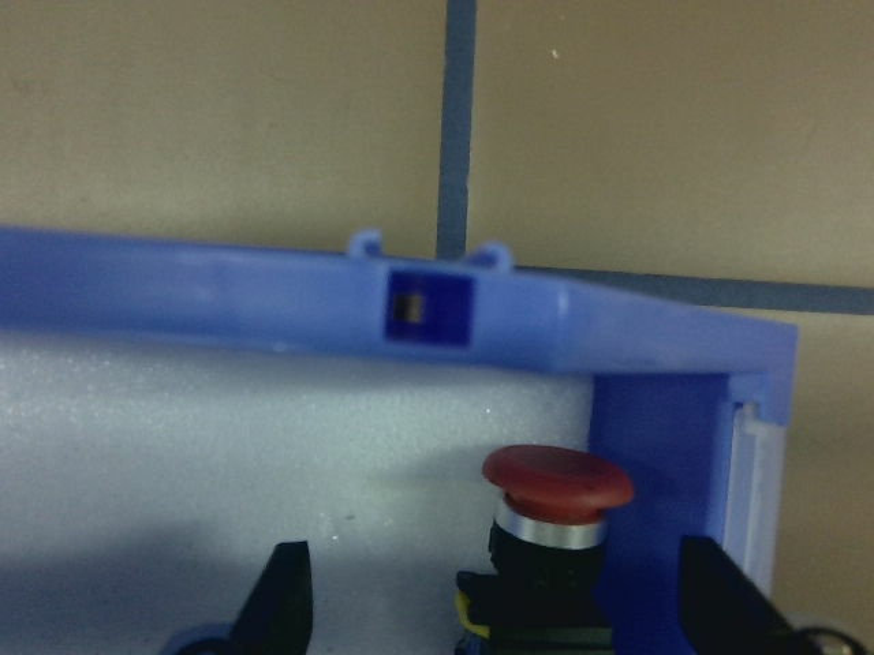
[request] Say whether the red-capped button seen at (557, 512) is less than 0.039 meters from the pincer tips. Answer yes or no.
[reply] Yes
